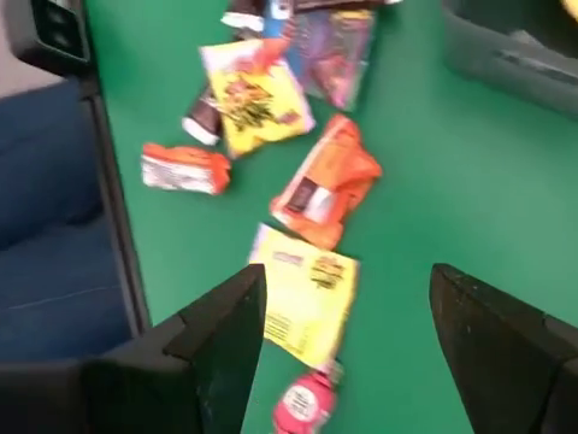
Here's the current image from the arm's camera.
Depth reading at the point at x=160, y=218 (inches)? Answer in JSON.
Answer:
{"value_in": 12.3}
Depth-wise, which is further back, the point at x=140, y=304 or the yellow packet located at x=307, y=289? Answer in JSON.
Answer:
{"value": "point at x=140, y=304"}
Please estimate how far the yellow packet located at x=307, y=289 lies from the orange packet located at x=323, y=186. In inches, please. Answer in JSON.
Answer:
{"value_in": 2.8}
